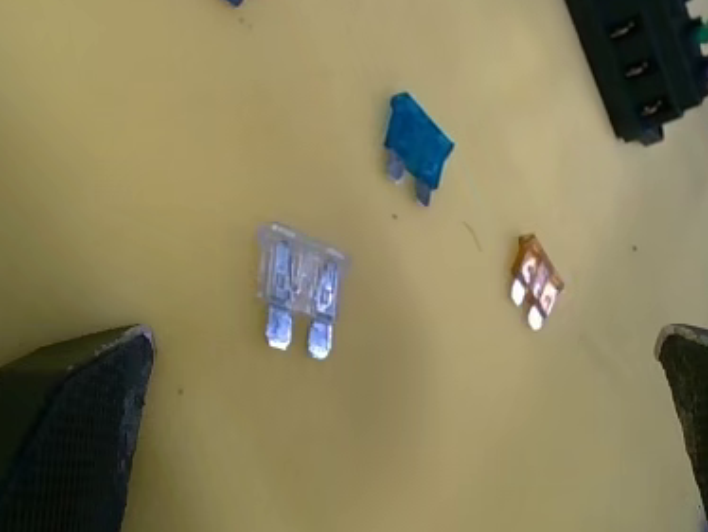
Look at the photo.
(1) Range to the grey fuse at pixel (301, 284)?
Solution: ~11.9 cm
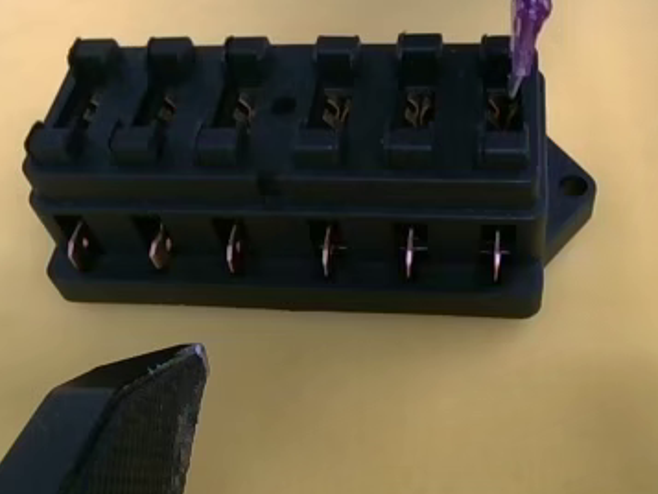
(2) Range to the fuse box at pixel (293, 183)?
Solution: ~12.3 cm
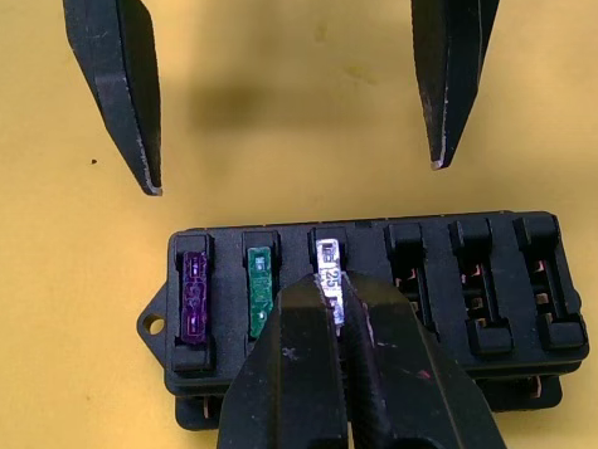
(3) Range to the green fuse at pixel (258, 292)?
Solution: ~11.0 cm
